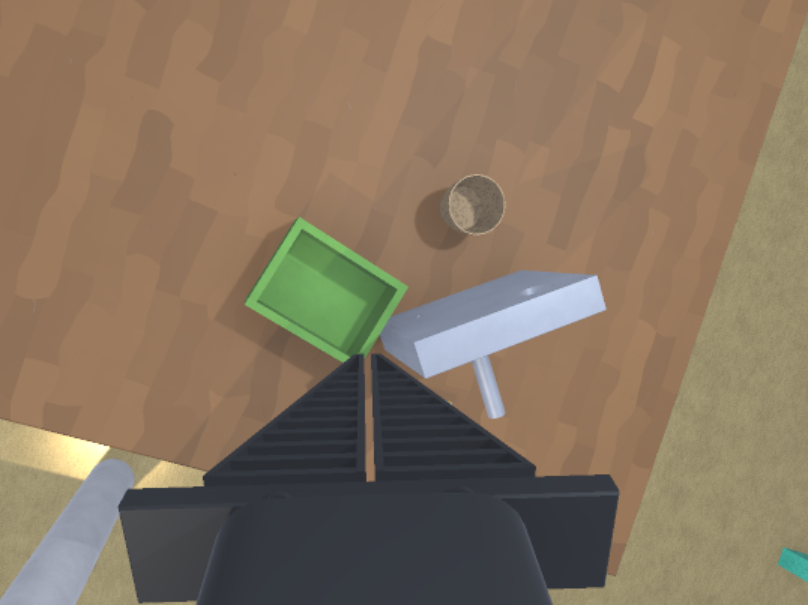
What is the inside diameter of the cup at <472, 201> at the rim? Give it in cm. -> 4.6
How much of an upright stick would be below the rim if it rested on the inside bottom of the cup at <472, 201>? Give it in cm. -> 3.6
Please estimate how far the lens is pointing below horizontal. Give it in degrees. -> 74
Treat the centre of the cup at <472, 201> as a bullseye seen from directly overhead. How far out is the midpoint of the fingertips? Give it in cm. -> 16.2
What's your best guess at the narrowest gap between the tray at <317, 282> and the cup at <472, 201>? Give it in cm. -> 6.3
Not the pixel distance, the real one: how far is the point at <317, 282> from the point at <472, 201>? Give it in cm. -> 15.1
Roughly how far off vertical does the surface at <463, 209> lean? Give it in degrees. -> 90
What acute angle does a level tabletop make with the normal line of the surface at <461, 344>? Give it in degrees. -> 90
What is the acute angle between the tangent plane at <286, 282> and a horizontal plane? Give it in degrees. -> 0
